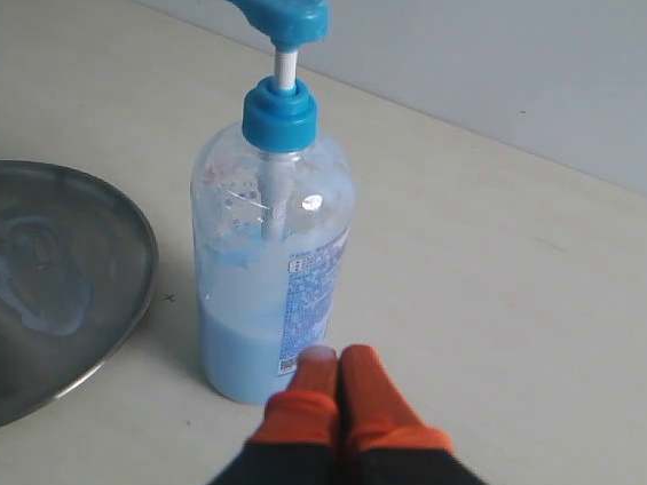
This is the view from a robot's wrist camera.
Prompt: Range to the point at (588,404) (inches)? Digits only.
Response: 16.1

Prompt: Need depth of the point at (464,319) from the camera. In inches, please. Digits only.
Response: 17.7

Prompt: Please tell me the depth of the point at (380,336) as seen from the camera. In inches, please. Digits only.
Response: 16.9

